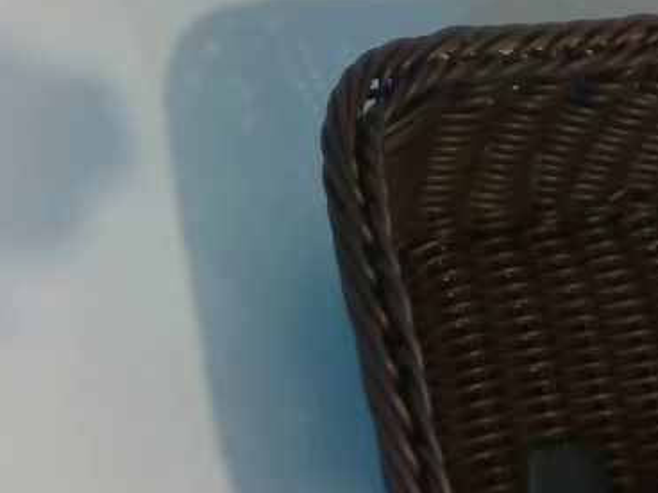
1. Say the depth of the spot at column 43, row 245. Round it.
Around 25 centimeters
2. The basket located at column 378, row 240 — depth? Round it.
Around 22 centimeters
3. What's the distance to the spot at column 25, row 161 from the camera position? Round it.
Around 26 centimeters
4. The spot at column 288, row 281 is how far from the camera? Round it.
Around 27 centimeters
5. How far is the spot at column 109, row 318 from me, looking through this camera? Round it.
Around 26 centimeters
